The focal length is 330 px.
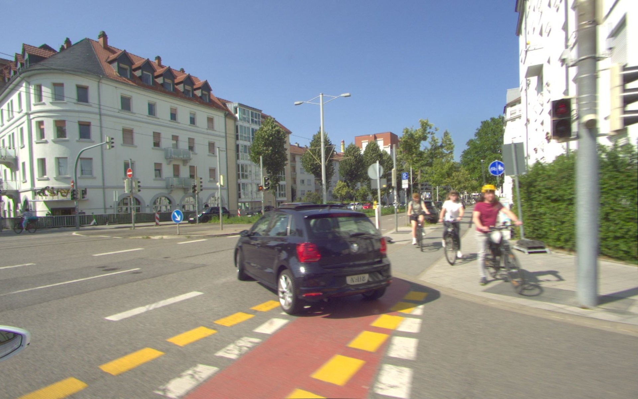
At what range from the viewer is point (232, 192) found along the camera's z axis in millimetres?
47819

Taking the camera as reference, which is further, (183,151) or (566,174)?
(183,151)

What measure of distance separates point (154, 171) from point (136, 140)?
3.76 meters

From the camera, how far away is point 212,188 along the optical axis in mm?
44637

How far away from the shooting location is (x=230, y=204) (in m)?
47.4

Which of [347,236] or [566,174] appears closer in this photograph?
[347,236]

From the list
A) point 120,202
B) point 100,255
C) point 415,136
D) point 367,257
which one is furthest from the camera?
point 120,202

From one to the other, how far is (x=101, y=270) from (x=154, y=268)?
3.72ft

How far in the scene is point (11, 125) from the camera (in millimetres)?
36482

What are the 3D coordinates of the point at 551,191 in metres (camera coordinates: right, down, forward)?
(6.30, -0.37, 8.85)

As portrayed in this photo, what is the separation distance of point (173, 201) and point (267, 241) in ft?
126

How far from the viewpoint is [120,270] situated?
295 inches

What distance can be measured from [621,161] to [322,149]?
2810cm

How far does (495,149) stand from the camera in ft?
247

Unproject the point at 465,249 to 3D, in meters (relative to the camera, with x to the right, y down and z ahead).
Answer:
(4.60, 1.33, 10.25)

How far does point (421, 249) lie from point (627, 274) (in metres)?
4.86

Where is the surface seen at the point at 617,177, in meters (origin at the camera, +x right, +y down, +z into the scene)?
(6.49, -0.59, 7.10)

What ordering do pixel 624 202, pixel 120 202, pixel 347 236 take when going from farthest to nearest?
pixel 120 202, pixel 624 202, pixel 347 236

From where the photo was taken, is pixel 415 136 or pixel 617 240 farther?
pixel 415 136

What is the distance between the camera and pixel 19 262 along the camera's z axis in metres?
8.34

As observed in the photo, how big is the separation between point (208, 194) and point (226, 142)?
26.4 feet

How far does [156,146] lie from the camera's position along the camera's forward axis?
38.0 meters

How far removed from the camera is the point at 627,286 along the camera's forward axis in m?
5.50
